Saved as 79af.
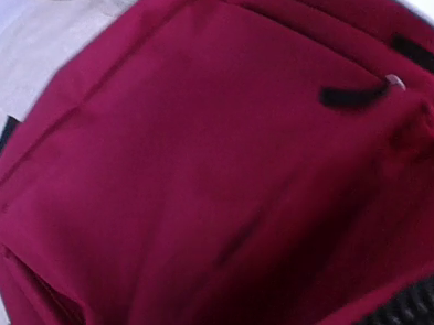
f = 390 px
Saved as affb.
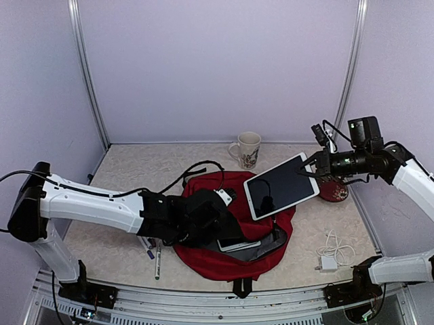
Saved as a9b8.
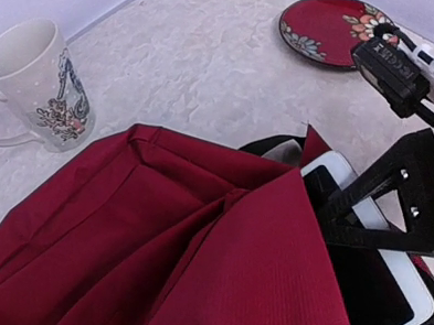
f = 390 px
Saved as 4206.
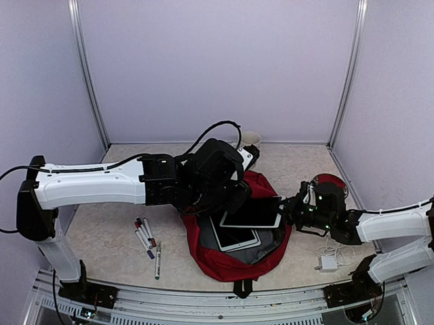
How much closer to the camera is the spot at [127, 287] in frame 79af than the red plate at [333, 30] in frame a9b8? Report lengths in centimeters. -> 30.2 cm.
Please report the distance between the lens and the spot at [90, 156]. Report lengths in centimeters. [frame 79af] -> About 24.0 cm.
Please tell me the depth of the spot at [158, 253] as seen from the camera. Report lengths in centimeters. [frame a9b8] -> About 30.9 cm.
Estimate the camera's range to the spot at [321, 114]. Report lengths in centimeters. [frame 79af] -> About 21.4 cm.
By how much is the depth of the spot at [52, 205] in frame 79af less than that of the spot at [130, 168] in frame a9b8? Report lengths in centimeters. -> 15.0 cm.
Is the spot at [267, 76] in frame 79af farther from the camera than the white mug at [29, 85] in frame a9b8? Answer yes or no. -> No.
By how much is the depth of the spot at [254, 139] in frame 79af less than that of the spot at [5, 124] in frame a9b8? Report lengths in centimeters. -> 22.6 cm.
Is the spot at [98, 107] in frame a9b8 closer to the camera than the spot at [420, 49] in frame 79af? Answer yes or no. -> No.
